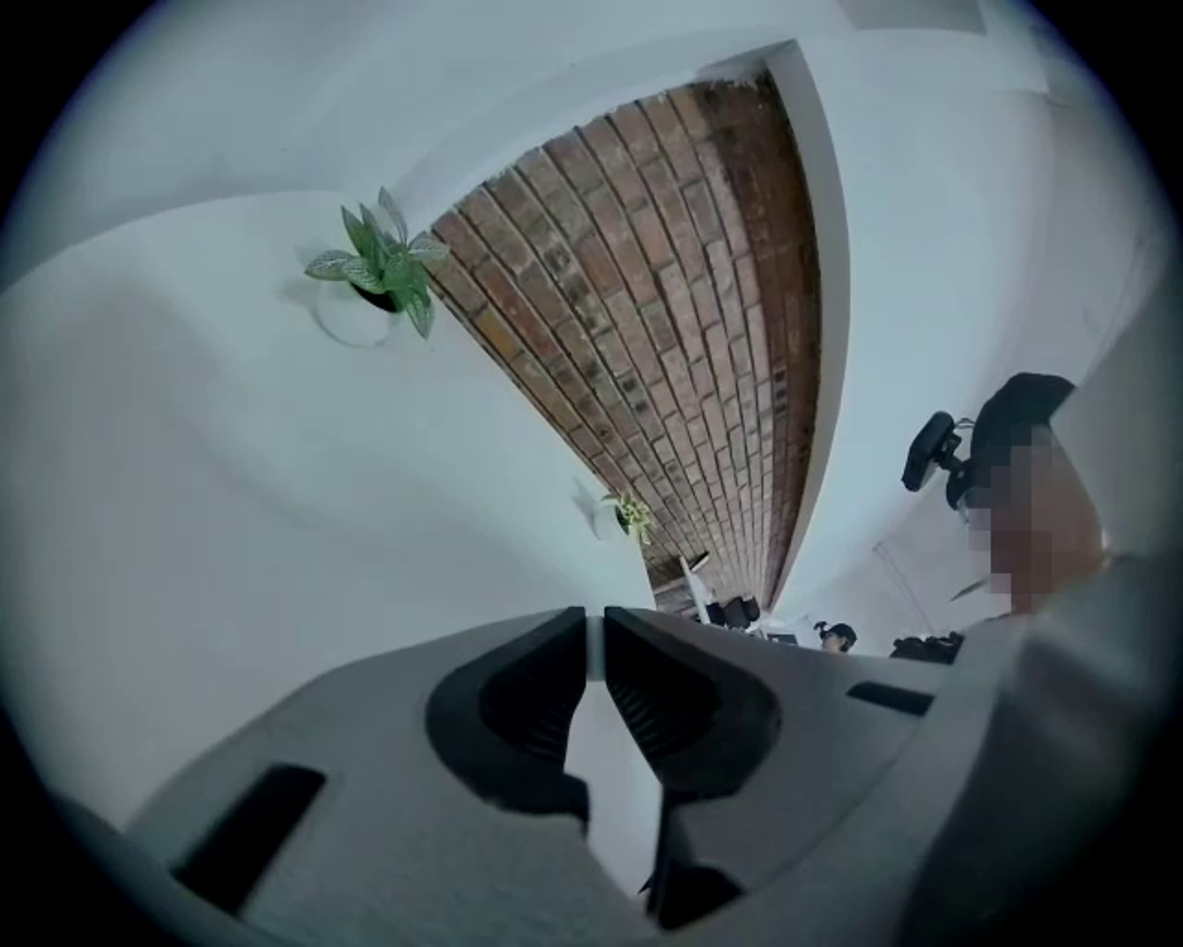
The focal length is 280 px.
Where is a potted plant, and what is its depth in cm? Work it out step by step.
Position in the image: (625, 511)
Edge pixels: (604, 514), (650, 521)
Apparent span = sqrt((650 - 604)**2 + (521 - 514)**2) = 47 px
Physical span ~ 7.1 cm
Depth = focal length * physical span / apparent span = 280 * 7.1 / 47 = 42.3 cm
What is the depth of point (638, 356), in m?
0.602
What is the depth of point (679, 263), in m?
0.464
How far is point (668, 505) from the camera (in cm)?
106.9
